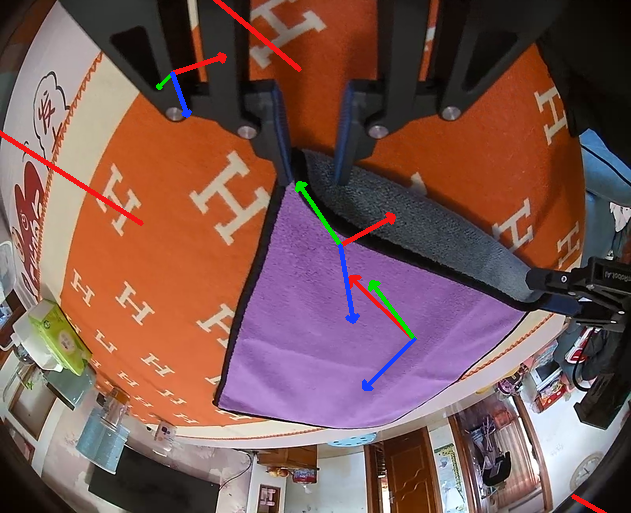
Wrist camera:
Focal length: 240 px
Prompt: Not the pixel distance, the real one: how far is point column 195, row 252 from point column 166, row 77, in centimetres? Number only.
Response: 14

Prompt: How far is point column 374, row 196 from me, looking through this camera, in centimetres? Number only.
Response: 13

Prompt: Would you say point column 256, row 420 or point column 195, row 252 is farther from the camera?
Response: point column 256, row 420

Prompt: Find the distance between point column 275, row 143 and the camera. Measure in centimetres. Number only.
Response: 8

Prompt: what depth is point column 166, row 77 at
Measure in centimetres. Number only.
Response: 5

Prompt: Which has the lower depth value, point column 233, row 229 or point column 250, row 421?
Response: point column 233, row 229

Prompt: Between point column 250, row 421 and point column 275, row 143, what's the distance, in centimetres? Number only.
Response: 43

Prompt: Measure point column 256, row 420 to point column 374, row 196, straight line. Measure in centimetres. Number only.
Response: 39

